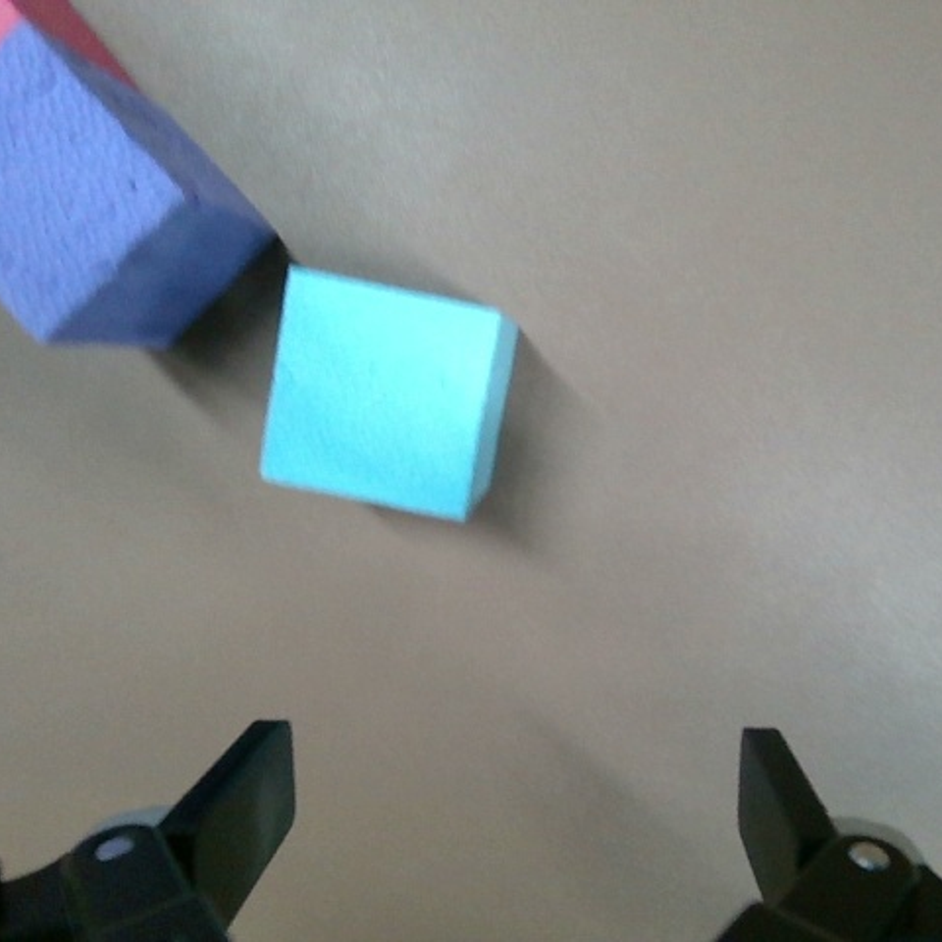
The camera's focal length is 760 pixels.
The light blue block: how far in front of the fingers, along the direction the hand points? I need it in cm.
About 5.3 cm

Left or right: which way must the jaws travel to line up with the light blue block?
Left

Which way, up or down in its own camera frame, should the end effector shift to point directly at the light blue block?
Up

